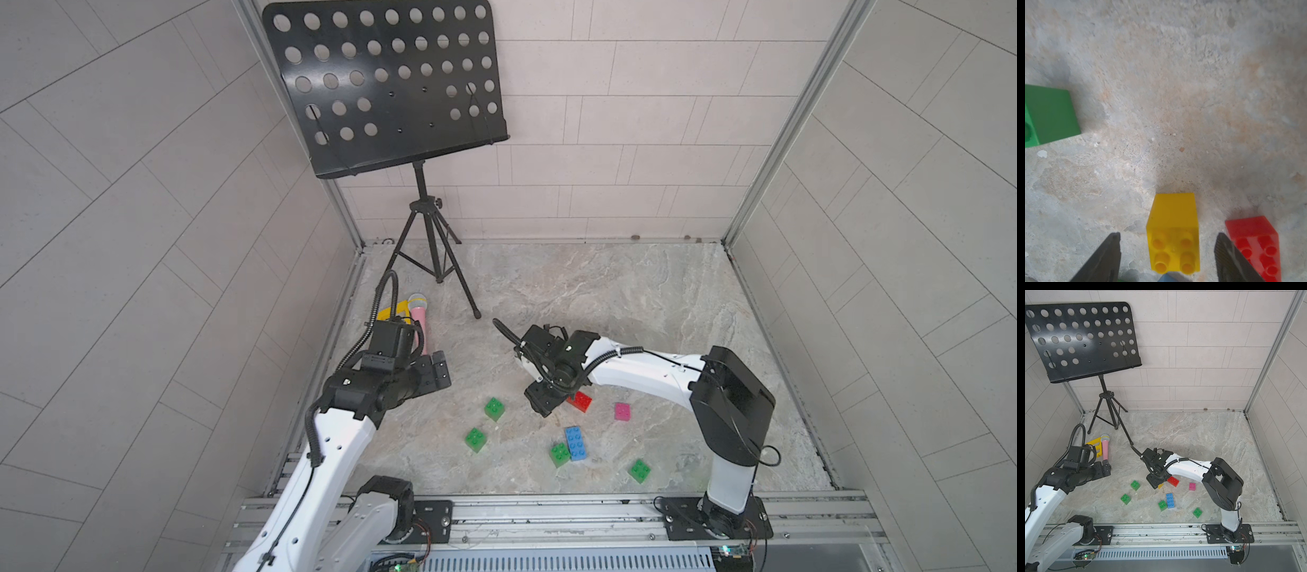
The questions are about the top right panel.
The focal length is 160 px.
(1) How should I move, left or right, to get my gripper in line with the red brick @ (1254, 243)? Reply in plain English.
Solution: To center on the red brick @ (1254, 243), the arm must translate right.
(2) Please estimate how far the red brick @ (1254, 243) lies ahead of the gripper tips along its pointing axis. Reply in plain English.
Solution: The fingertips would draw level with the red brick @ (1254, 243) after a forward move of 11 mm.
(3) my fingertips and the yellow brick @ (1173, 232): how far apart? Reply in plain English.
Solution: From the fingertips, the distance to the yellow brick @ (1173, 232) comes to 6 mm.
